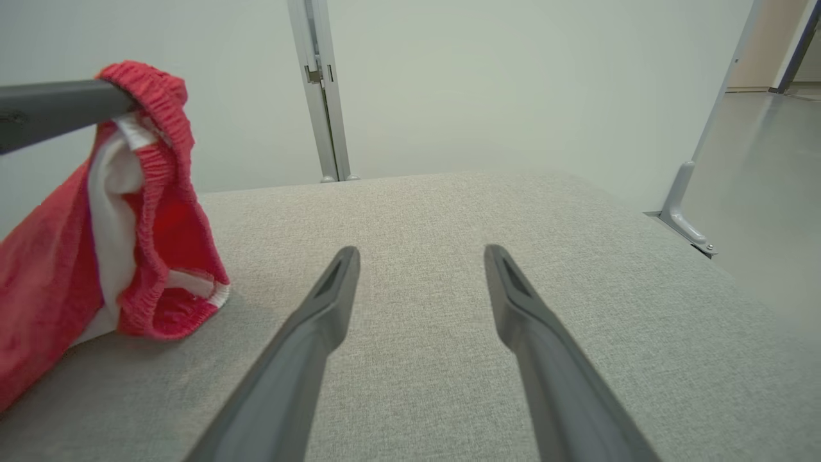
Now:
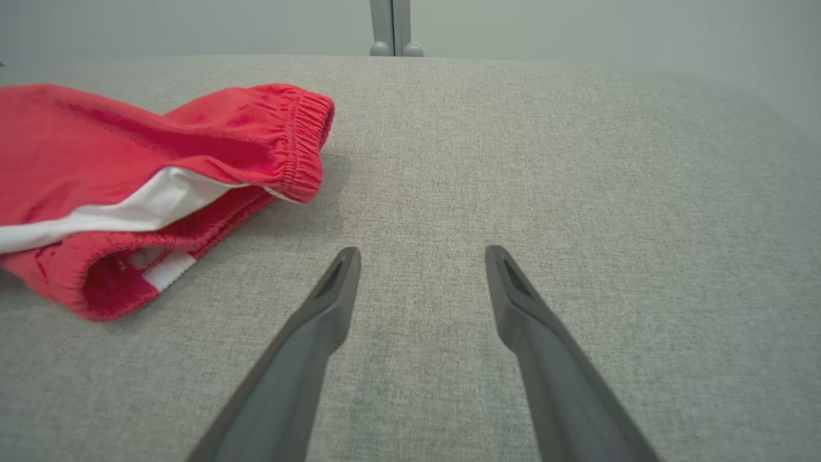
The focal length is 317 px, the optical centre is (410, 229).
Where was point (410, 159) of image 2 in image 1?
[361, 227]
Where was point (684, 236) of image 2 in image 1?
[514, 240]
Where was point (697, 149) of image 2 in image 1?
[522, 202]
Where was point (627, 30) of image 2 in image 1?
[496, 150]
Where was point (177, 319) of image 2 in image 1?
[235, 318]
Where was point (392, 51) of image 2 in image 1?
[338, 180]
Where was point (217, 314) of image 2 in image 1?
[260, 312]
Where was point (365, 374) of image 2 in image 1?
[352, 321]
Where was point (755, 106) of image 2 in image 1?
[559, 177]
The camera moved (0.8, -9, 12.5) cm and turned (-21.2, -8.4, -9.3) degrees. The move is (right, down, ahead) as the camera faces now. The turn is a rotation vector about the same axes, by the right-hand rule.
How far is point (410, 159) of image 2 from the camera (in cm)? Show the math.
In image 1: (361, 227)
Lens distortion: small
Without the rotation = (361, 227) rotated by (21.2, 8.4, 9.3) degrees = (417, 100)
Parallax in y = 100 - 159 = -59 px
Pixels from centre = 100 - 229 = -129 px
Depth = (focal length * move down - pixels from centre * move ahead) / parallax = (317 * (-9) - (-129) * 12.5) / (-59) = (-2853 - (-1612.5)) / (-59) = -1240.5 / (-59) = 21.0 cm
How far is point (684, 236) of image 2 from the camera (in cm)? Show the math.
In image 1: (514, 240)
Lens distortion: small
Without the rotation = (514, 240) rotated by (21.2, 8.4, 9.3) degrees = (582, 139)
Parallax in x = 582 - 684 = -102 px
Pixels from centre = 582 - 410 = 172 px
Depth = (focal length * move right - pixels from centre * move ahead) / parallax = (317 * 0.8 - 172 * 12.5) / (-102) = (253.6 - 2150) / (-102) = -1896.4 / (-102) = 18.6 cm
